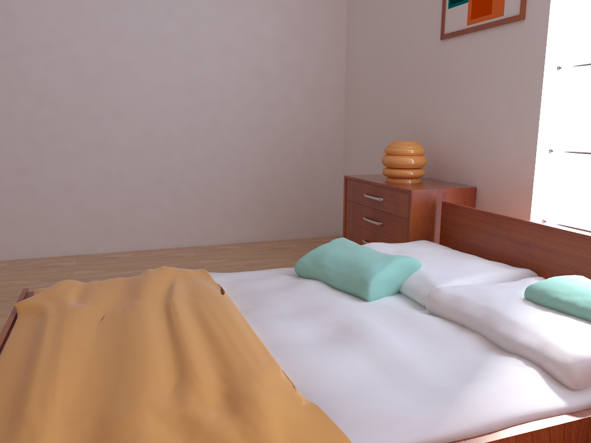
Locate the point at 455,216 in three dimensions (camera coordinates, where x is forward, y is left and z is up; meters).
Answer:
(2.57, -0.80, 0.03)

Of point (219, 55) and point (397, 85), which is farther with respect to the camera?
point (219, 55)

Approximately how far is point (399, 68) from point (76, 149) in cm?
231

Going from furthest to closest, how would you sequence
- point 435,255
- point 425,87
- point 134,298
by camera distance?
point 425,87
point 435,255
point 134,298

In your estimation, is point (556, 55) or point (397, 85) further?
point (397, 85)

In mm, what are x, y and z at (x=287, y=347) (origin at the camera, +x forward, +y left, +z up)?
(1467, 22, -361)

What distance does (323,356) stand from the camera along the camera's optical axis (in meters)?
1.41

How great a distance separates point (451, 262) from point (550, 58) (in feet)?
3.44

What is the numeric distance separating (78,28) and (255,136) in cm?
144

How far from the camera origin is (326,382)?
4.23 ft

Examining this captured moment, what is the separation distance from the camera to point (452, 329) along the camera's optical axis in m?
1.62

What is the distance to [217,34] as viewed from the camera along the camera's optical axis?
12.5 feet

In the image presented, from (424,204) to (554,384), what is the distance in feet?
4.86

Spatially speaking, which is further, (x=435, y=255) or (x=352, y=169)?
(x=352, y=169)

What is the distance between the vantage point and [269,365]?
131 centimetres

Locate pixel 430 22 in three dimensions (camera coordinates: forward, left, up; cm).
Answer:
(308, -81, 120)

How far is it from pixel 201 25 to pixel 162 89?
21.7 inches

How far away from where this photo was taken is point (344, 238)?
7.53 ft

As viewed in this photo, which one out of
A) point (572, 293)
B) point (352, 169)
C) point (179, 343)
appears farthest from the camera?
point (352, 169)

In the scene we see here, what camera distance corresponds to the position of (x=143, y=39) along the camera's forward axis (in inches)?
143

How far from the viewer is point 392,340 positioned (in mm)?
1528

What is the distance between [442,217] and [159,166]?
7.12 feet

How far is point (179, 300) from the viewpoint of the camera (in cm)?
179
